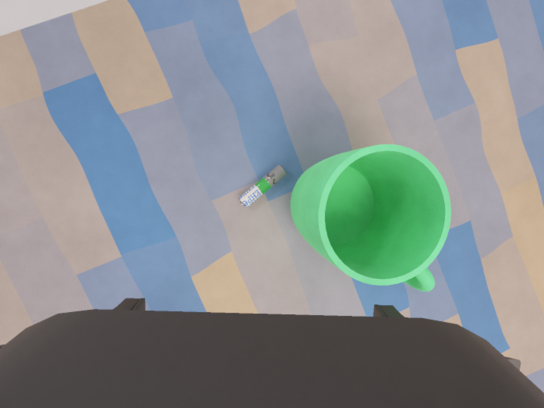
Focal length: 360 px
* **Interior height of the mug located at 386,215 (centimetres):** 9.3
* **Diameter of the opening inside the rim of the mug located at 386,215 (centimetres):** 7.9
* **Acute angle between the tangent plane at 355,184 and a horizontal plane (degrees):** 0
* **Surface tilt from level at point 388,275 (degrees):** 88
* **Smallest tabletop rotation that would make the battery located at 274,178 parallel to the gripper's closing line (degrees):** 42
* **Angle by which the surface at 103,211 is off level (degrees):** 0
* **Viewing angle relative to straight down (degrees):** 10
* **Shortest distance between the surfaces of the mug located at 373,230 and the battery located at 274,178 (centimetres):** 1.1
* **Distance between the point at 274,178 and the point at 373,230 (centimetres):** 9.5
